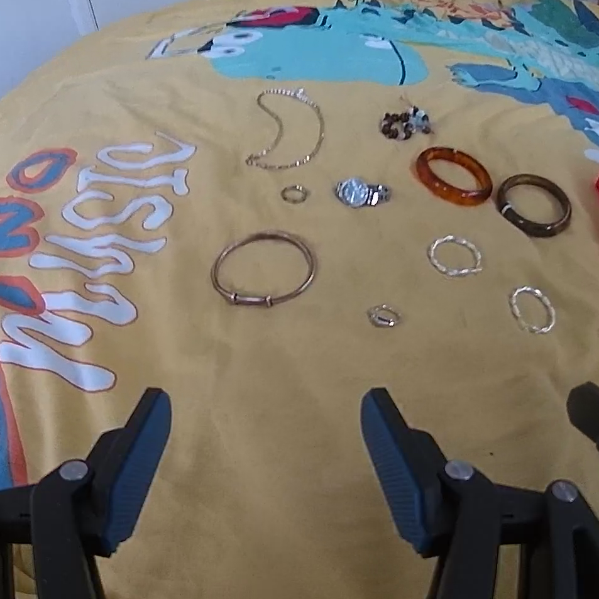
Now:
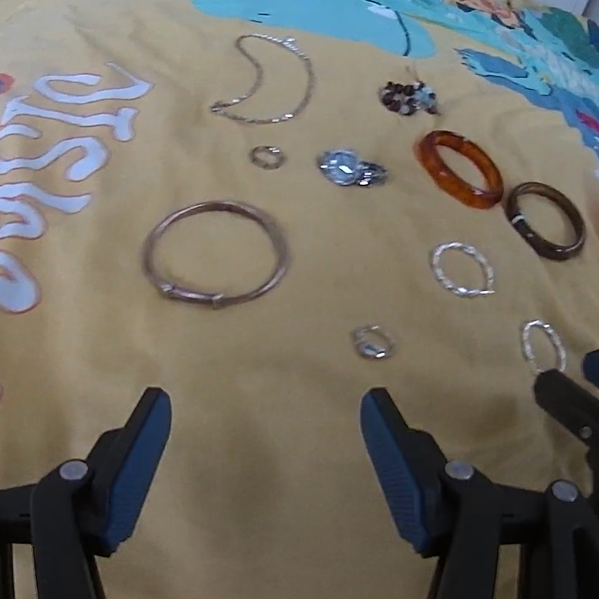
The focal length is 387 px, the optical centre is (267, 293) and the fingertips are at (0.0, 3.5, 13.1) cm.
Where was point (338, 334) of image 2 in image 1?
[357, 313]
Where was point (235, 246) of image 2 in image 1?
[277, 262]
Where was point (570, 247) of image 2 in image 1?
[557, 223]
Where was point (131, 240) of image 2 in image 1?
[201, 267]
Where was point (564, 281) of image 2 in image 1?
[552, 253]
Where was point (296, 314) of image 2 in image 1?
[326, 303]
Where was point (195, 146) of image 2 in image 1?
[238, 193]
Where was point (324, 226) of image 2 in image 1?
[342, 239]
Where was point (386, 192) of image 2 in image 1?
[390, 206]
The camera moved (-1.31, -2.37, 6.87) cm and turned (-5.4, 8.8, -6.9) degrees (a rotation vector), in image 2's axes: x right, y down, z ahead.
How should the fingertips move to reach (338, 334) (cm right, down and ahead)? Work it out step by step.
Match in image 1: (357, 313)
Lens distortion: small
With the camera's turn undone = (357, 313) rotated by (5.4, -8.8, 6.9) degrees = (295, 283)
Shift in y = 283 − 334 = -51 px
Pixels from centre = 283 − 293 = -10 px
Depth = (focal length × move down − pixels from centre × move ahead) / shift = (387 × (-2.37) − (-10) × 6.87) / (-51) = (-917.19 − (-68.7)) / (-51) = -848.49 / (-51) = 16.6 cm
Right of the camera = (x − centre x) × depth / focal length = (338 − 267) × 16.6 / 387 = 3.0 cm
Down from the camera = (y − centre y) × depth / focal length = (334 − 293) × 16.6 / 387 = 1.8 cm
From the fingertips = (right, down, depth) − fingertips = (3.0, 1.8, 16.6) − (0.0, 3.5, 13.1) = (3.0, -1.7, 3.5) cm
Between the fingers? no
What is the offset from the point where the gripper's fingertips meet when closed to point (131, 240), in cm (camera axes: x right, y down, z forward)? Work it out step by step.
Match in image 1: (201, 267)
Lens distortion: too large to triangulate
Estimated depth ≈ 18.5 cm
Right of the camera ≈ -6.9 cm
Down from the camera ≈ -2.7 cm
From the fingertips = (right, down, depth) − fingertips = (-6.9, -2.7, 18.5) − (0.0, 3.5, 13.1) = (-6.9, -6.2, 5.4) cm
Between the fingers? no
